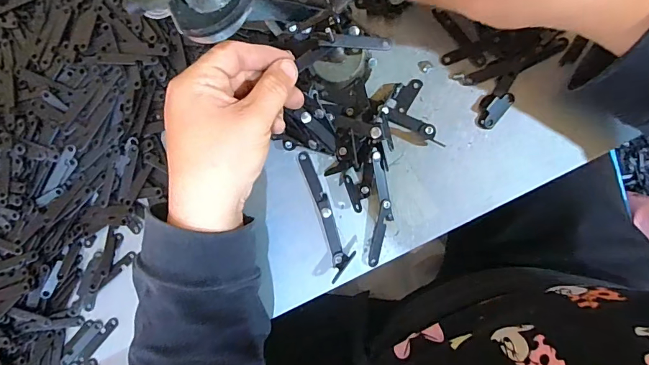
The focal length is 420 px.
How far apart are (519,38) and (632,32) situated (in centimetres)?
8.8

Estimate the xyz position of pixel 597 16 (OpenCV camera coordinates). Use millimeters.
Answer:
(140, -85, 214)

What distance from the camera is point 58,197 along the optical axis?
34.9cm

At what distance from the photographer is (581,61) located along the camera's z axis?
0.29 m

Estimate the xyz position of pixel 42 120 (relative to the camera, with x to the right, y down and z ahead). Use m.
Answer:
(-0.234, -0.052, 0.345)

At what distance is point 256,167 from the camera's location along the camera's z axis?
0.838 ft

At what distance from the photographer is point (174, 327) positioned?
10.10 inches

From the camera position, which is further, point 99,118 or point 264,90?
point 99,118

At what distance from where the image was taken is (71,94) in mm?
341

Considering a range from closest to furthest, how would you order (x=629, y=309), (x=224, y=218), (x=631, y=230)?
(x=224, y=218)
(x=629, y=309)
(x=631, y=230)

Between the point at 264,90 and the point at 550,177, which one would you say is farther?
the point at 550,177

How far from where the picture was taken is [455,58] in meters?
0.31

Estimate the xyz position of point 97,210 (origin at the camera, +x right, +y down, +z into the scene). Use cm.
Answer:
(-19.2, 2.4, 35.2)

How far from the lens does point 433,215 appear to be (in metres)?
0.31

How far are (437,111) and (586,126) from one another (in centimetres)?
10.4

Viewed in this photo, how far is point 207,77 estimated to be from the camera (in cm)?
25.3

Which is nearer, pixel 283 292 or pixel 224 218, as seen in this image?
pixel 224 218

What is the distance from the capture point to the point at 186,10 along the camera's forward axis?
12.7 centimetres

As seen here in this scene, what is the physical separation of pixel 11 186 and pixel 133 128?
4.49 inches

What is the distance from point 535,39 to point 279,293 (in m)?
0.27

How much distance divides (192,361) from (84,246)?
0.17m

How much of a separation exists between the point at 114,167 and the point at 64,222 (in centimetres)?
6.5

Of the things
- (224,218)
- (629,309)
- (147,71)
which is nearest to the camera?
(224,218)
